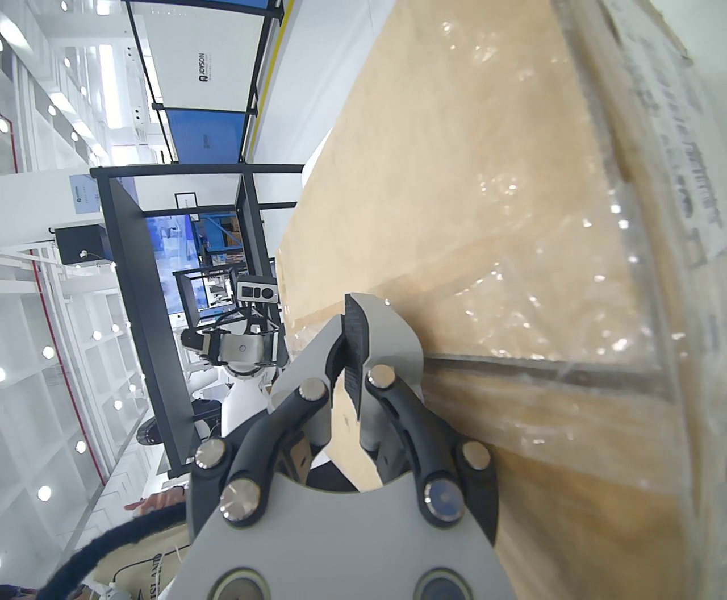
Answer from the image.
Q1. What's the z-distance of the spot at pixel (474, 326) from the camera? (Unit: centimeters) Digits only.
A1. 8.4

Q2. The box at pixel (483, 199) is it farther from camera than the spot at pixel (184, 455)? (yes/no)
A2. no

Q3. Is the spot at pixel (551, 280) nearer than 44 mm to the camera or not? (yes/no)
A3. no

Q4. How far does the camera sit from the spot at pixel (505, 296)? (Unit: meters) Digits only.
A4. 0.072

